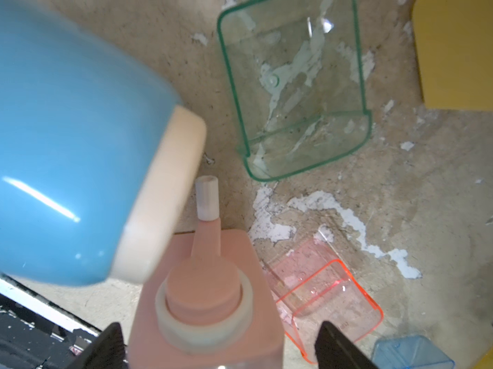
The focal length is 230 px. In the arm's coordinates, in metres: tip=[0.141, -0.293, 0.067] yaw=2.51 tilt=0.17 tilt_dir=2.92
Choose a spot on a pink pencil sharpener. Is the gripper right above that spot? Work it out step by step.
Pink pencil sharpener: at (206, 345)
Where the gripper would land: (223, 335)
Gap right in the picture ≈ -0.008 m
Gap up in the picture ≈ 0.019 m (measured in the arm's xy plane; from this camera angle, the point appears below the landing spot)
Picture right, in the arm's axes = (cos(yaw), sin(yaw)) = (cos(2.51), sin(2.51)) = (-0.807, 0.590)
Picture up, in the arm's axes = (-sin(yaw), cos(yaw)) = (-0.590, -0.807)
Move = gap right × picture right + gap up × picture up = -0.008 × (-0.807, 0.590) + 0.019 × (-0.590, -0.807) = (-0.005, -0.020) m
Goal = tip + move = (0.141, -0.293) + (-0.005, -0.020) = (0.136, -0.313) m
Distance to move = √((-0.005)² + (-0.020)²) = 0.021 m
Lined up (within 0.02 m)? 0.021 ≥ 0.02, so no
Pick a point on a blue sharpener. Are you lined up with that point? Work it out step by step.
Blue sharpener: at (18, 143)
Where the gripper would land: (223, 335)
Gap right in the picture ≈ -0.036 m
Gap up in the picture ≈ 0.078 m
Picture right, in the arm's axes = (cos(yaw), sin(yaw)) = (cos(2.51), sin(2.51)) = (-0.807, 0.590)
Picture up, in the arm's axes = (-sin(yaw), cos(yaw)) = (-0.590, -0.807)
Move = gap right × picture right + gap up × picture up = -0.036 × (-0.807, 0.590) + 0.078 × (-0.590, -0.807) = (-0.017, -0.084) m
Goal = tip + move = (0.141, -0.293) + (-0.017, -0.084) = (0.124, -0.377) m
Distance to move = √((-0.017)² + (-0.084)²) = 0.086 m
Lined up (within 0.02 m)? 0.086 ≥ 0.02, so no
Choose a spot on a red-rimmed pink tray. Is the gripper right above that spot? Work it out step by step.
Red-rimmed pink tray: at (325, 299)
Where the gripper would land: (223, 335)
Gap right in the picture ≈ 0.085 m
Gap up in the picture ≈ -0.049 m (measured in the arm's xy plane; from this camera angle, the point appears above the landing spot)
Picture right, in the arm's axes = (cos(yaw), sin(yaw)) = (cos(2.51), sin(2.51)) = (-0.807, 0.590)
Picture up, in the arm's axes = (-sin(yaw), cos(yaw)) = (-0.590, -0.807)
Move = gap right × picture right + gap up × picture up = 0.085 × (-0.807, 0.590) + (-0.049) × (-0.590, -0.807) = (-0.040, 0.090) m
Goal = tip + move = (0.141, -0.293) + (-0.040, 0.090) = (0.101, -0.203) m
Distance to move = √((-0.040)² + 0.090²) = 0.098 m
Lined up (within 0.02 m)? 0.098 ≥ 0.02, so no
